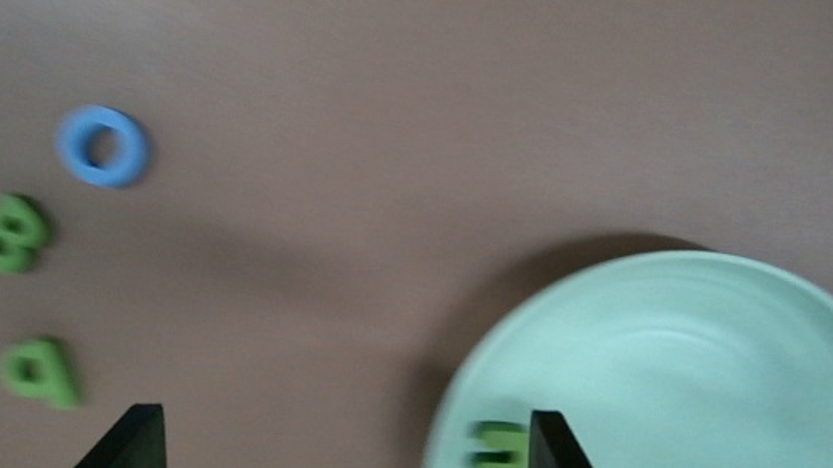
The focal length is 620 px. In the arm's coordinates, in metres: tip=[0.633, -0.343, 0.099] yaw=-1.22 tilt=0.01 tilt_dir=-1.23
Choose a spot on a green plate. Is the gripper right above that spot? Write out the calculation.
Green plate: at (718, 385)
Going straight down, the gripper lands at: (361, 329)
Error right in the image ≈ 0.153 m
Error up in the image ≈ -0.026 m
Image right, in the arm's axes = (cos(yaw), sin(yaw)) = (cos(-1.22), sin(-1.22)) = (0.344, -0.939)
Image up, in the arm's axes = (-sin(yaw), cos(yaw)) = (0.939, 0.344)
Move = error right × image right + error up × image up = 0.153 × (0.344, -0.939) + (-0.026) × (0.939, 0.344) = (0.028, -0.153) m
Target = tip + move = (0.633, -0.343) + (0.028, -0.153) = (0.661, -0.496) m
Distance to move = √(0.028² + (-0.153)²) = 0.156 m
Lined up (within 0.02 m)? 0.156 ≥ 0.02, so no
